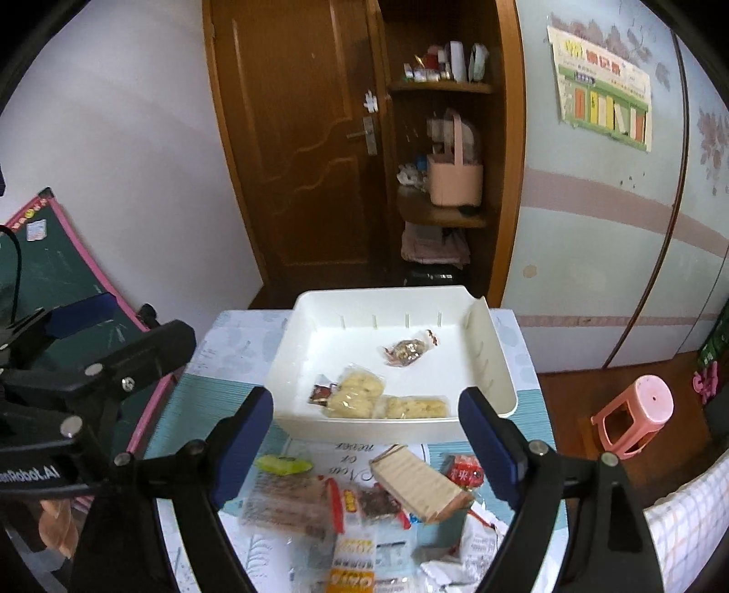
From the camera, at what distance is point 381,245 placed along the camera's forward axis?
1.516 metres

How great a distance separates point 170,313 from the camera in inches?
38.73

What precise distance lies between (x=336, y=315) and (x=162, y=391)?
571mm

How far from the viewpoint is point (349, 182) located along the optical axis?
1298mm

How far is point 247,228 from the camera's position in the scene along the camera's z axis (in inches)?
59.98

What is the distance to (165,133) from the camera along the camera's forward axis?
30.13 inches

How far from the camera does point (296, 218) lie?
1471mm

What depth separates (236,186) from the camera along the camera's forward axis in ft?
4.411

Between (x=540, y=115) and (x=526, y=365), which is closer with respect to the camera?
(x=526, y=365)

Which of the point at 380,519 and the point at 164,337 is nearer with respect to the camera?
the point at 164,337

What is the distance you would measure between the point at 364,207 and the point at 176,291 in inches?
39.80

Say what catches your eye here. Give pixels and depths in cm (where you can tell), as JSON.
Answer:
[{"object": "red wrapper", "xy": [466, 470], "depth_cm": 27.9}, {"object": "white tray", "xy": [490, 351], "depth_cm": 37.8}, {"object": "pink stool", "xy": [636, 415]}, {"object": "lime-green sachet", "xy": [285, 465], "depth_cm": 28.7}, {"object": "tan wafer pack", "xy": [419, 488], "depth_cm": 26.6}, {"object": "green chalkboard", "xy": [50, 274]}]

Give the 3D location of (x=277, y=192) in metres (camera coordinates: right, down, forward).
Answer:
(-0.480, -0.666, 1.372)

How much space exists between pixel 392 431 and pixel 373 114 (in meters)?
1.289

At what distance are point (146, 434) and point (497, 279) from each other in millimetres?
1202

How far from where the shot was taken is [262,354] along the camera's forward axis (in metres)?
0.503

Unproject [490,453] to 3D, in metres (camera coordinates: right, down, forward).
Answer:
(0.043, 0.048, 0.080)
